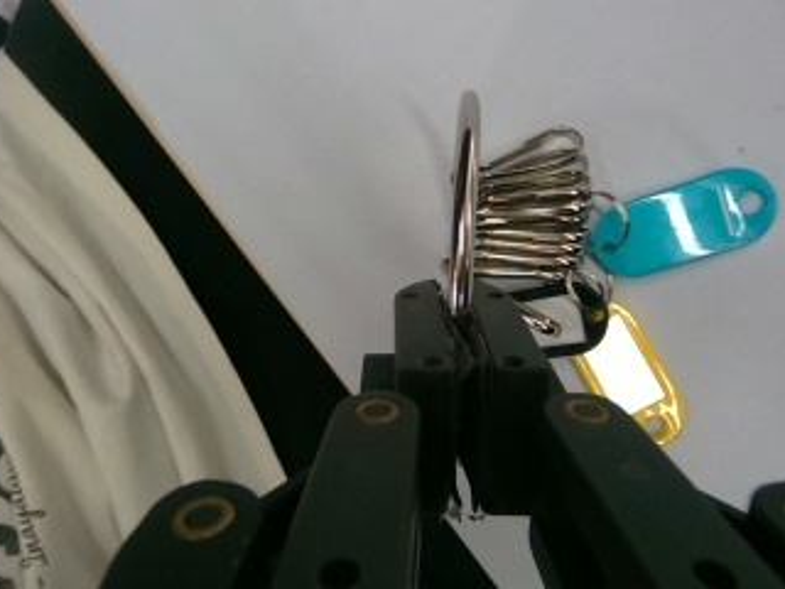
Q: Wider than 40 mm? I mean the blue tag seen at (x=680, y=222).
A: nope
